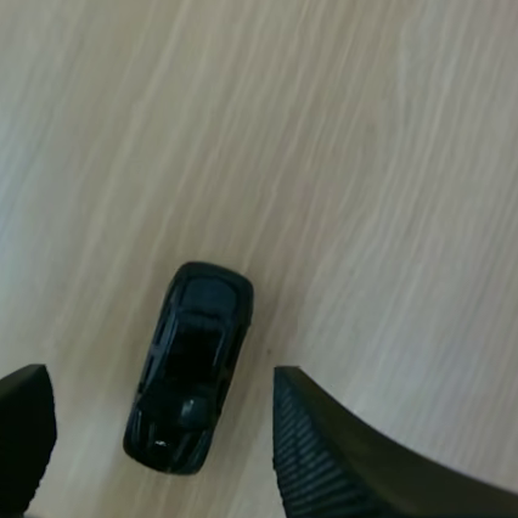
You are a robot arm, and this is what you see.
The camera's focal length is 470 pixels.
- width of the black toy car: 2.7 centimeters.
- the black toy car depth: 14.5 centimeters.
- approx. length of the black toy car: 6.7 centimeters.
